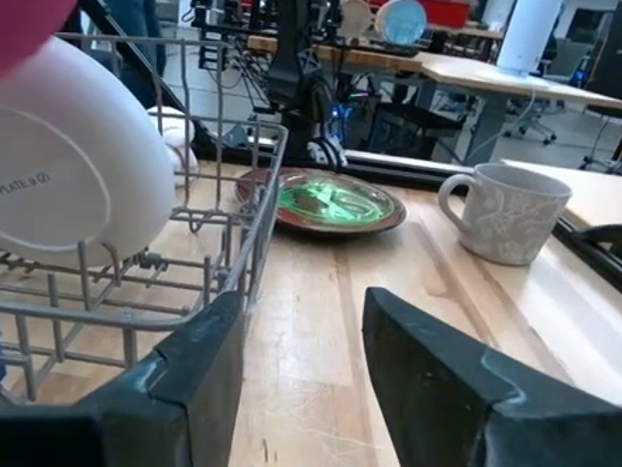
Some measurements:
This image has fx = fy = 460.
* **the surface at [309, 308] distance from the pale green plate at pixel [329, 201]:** 22.7 cm
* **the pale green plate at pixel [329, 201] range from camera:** 59.6 cm
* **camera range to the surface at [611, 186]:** 98.6 cm
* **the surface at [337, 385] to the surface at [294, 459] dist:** 7.1 cm
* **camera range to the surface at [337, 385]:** 31.7 cm
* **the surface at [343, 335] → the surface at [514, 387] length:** 31.3 cm
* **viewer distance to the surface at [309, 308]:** 39.7 cm
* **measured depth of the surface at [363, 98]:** 297.3 cm
